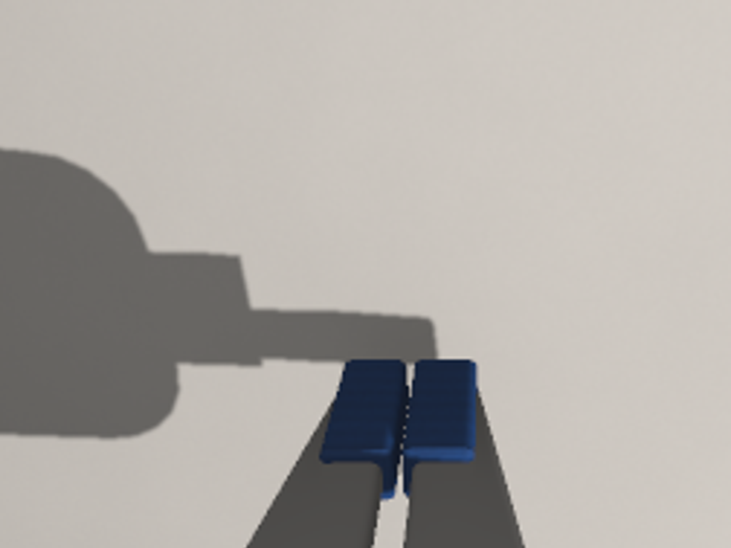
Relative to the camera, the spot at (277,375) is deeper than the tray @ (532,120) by 0.022 m.
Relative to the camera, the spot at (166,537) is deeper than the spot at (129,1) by 0.033 m.
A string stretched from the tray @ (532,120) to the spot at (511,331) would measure 0.028 m.
